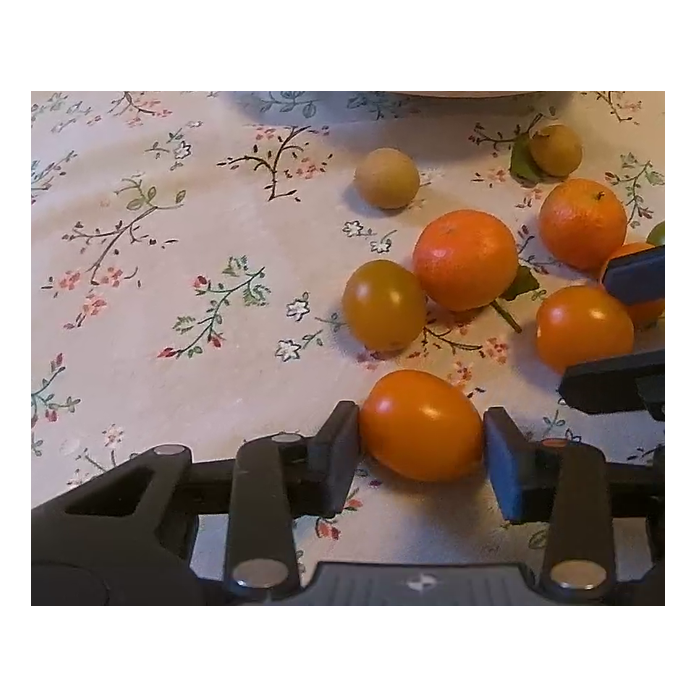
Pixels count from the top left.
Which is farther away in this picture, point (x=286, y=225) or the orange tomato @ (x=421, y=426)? point (x=286, y=225)
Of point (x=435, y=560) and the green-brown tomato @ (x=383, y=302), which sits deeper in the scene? green-brown tomato @ (x=383, y=302)
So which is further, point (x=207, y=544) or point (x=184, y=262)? point (x=184, y=262)
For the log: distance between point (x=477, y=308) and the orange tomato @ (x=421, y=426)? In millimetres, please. 72
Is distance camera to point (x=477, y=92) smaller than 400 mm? Yes.
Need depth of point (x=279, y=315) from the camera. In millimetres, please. 202
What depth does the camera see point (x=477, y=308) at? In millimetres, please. 201
